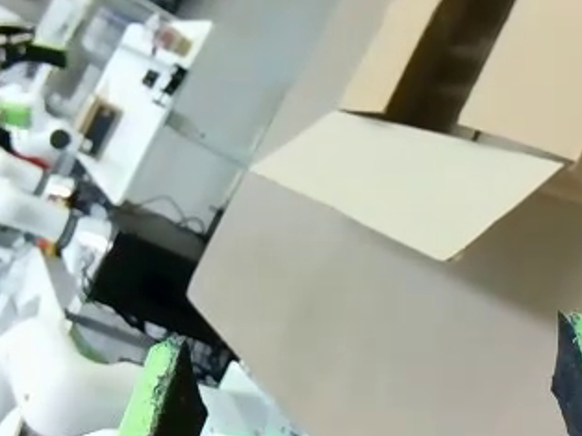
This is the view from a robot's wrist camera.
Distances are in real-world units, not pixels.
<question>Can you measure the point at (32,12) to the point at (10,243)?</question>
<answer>Roughly 3934 mm in a straight line.</answer>
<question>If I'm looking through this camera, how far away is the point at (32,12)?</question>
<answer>It's roughly 5750 mm from the lens.</answer>
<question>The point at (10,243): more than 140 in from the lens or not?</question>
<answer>no</answer>
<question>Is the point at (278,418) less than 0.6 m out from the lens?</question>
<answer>no</answer>
